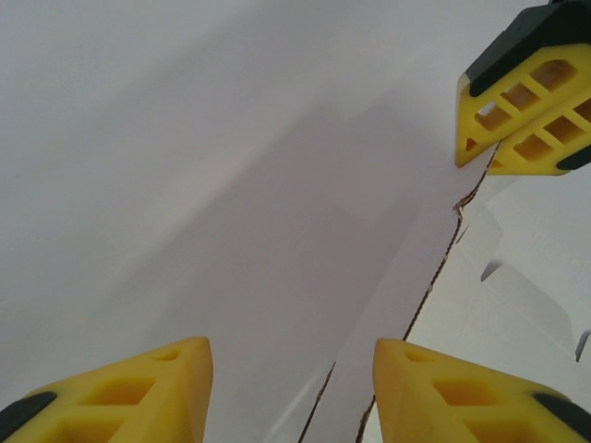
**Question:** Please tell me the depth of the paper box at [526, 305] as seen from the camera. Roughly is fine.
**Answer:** 30 centimeters.

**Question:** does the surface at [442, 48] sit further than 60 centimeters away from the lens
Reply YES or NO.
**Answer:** NO.

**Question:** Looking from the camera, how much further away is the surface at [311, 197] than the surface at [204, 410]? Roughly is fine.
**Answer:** 22 centimeters.

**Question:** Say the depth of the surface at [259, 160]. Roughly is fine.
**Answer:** 31 centimeters.

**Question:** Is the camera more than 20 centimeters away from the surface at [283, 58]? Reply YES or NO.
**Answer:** YES.

